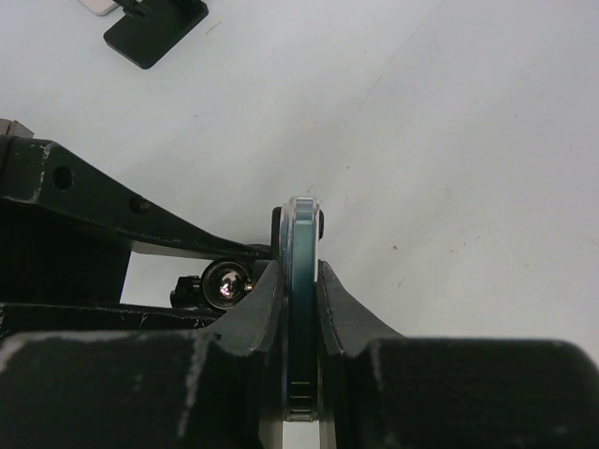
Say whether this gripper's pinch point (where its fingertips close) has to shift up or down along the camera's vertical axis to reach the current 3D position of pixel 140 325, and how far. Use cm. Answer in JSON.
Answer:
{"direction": "down", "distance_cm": 2.3}

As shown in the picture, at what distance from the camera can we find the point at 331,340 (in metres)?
0.07

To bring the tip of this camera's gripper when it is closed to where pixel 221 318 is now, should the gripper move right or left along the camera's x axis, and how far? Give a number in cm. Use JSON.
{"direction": "left", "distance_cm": 1.8}

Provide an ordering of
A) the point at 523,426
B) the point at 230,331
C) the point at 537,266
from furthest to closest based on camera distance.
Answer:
1. the point at 537,266
2. the point at 230,331
3. the point at 523,426

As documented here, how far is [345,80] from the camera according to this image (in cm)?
41.9

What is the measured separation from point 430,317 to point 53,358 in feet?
1.14

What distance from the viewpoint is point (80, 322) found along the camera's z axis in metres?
0.14

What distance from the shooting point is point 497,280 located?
1.157 feet

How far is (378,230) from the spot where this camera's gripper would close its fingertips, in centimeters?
23.0

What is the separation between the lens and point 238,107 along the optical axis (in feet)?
1.33

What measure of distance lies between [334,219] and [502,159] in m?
0.20

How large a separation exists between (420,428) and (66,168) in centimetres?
14.4

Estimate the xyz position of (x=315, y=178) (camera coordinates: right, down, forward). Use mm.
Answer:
(14, -49, 382)

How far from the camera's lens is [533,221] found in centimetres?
37.1

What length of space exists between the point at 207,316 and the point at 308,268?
2.93 inches

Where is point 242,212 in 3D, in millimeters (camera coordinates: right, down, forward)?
(-60, -13, 370)

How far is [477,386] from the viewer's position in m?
0.03

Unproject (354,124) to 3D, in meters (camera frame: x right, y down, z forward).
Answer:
(0.057, -0.110, 0.402)

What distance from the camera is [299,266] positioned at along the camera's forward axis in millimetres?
125

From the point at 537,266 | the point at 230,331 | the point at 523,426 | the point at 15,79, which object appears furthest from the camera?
the point at 15,79

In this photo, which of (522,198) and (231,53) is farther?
(231,53)

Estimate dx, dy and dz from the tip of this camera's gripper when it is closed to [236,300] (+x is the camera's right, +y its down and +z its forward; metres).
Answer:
(-0.032, 0.021, 0.034)

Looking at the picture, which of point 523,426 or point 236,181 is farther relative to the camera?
point 236,181

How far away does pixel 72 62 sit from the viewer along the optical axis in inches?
16.66

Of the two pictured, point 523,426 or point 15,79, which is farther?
point 15,79

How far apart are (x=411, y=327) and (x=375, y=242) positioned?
0.09 meters

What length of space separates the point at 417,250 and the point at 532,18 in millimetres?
344
